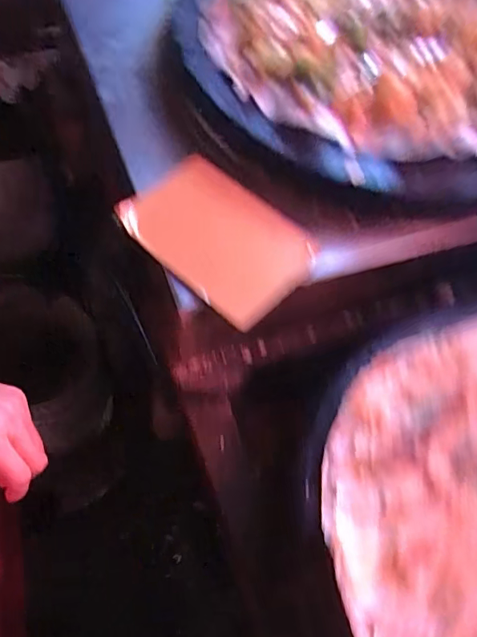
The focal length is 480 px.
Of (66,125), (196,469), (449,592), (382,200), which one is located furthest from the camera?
(196,469)

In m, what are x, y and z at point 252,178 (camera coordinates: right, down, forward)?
(0.008, -0.102, 0.444)

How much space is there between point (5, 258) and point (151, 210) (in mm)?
814

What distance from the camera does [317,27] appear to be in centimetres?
51.1

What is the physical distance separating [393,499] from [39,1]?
65.5 centimetres

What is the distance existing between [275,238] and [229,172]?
0.073m

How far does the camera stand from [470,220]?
0.447 m

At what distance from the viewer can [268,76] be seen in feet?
1.594

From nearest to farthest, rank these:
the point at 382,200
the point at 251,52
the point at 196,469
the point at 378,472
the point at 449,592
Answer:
the point at 449,592 → the point at 378,472 → the point at 382,200 → the point at 251,52 → the point at 196,469

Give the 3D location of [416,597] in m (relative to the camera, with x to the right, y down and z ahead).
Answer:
(0.112, 0.175, 0.272)

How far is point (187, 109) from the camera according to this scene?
1.575ft

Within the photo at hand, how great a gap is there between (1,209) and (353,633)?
42.62 inches

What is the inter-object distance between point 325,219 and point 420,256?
0.082 metres

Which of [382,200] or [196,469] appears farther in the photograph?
[196,469]

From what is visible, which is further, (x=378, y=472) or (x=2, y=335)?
(x=2, y=335)

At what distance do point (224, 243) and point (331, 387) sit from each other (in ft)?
0.470

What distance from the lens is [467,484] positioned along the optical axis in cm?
32.2

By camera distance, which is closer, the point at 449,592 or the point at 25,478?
the point at 449,592

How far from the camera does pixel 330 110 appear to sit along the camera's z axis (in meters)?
0.460

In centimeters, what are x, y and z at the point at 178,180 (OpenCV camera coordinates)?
(-5.3, -10.0, 43.4)

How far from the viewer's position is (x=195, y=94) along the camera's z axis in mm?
465

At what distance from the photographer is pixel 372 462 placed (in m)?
0.330

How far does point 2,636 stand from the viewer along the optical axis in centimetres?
51.7
